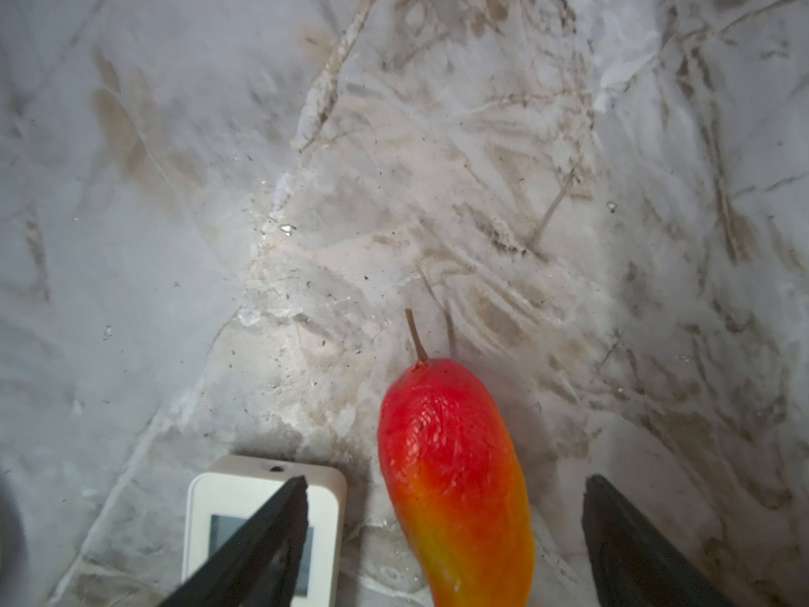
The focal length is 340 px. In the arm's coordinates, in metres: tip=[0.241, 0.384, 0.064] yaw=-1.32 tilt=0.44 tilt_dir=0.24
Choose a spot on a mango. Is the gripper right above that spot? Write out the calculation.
Mango: at (454, 515)
Where the gripper would land: (443, 488)
Gap right in the image ≈ 0.003 m
Gap up in the image ≈ -0.007 m
Image right, in the arm's axes = (cos(yaw), sin(yaw)) = (cos(-1.32), sin(-1.32)) = (0.248, -0.969)
Image up, in the arm's axes = (-sin(yaw), cos(yaw)) = (0.969, 0.248)
Move = gap right * image right + gap up * image up = 0.003 * (0.248, -0.969) + (-0.007) * (0.969, 0.248) = (-0.006, -0.005) m
Target = tip + move = (0.241, 0.384) + (-0.006, -0.005) = (0.235, 0.379) m
Length of the move = sqrt((-0.006)^2 + (-0.005)^2) = 0.008 m
Lined up (within 0.02 m)? 0.008 < 0.02, so yes
